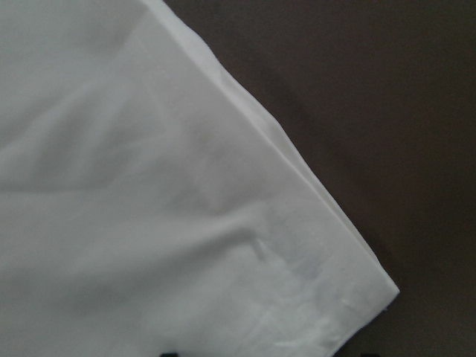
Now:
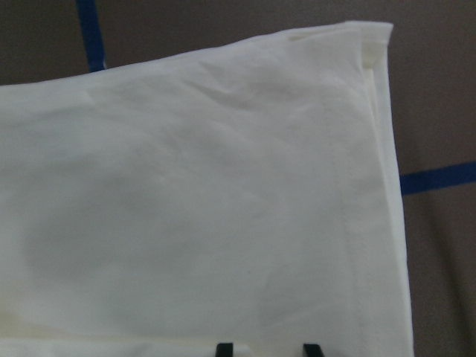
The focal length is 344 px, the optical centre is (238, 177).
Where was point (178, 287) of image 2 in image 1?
out of view
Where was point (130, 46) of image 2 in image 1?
out of view
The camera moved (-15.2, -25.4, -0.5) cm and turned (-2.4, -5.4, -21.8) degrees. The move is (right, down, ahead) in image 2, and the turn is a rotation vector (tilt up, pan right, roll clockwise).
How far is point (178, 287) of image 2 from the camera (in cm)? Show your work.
Same point in image 1: out of view, so can't triangulate
Estimated depth: about 17.4 cm
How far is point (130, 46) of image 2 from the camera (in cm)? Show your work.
Same point in image 1: out of view, so can't triangulate
Estimated depth: about 18.1 cm
